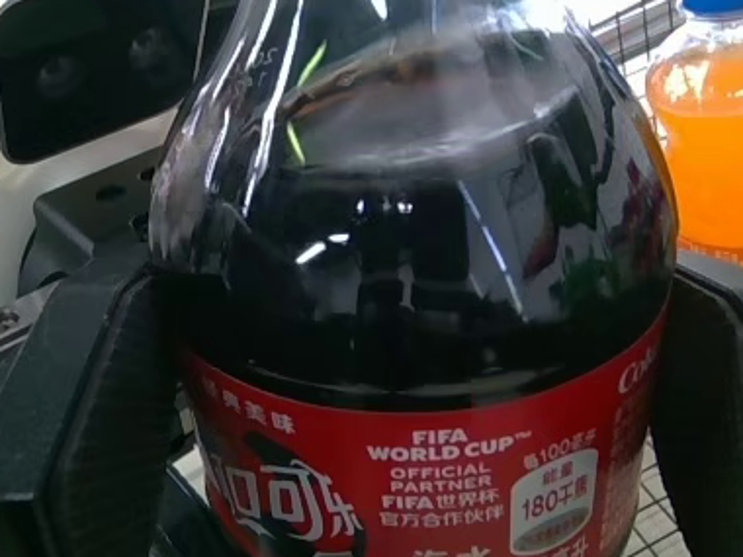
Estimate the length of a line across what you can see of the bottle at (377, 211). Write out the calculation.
Real size ~ 5.3 cm
Edge pixels: (153, 211), (673, 211)
Size in the image = 673 - 153 = 520 px
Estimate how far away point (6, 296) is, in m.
0.158
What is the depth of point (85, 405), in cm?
6.3
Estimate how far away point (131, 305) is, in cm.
7.5
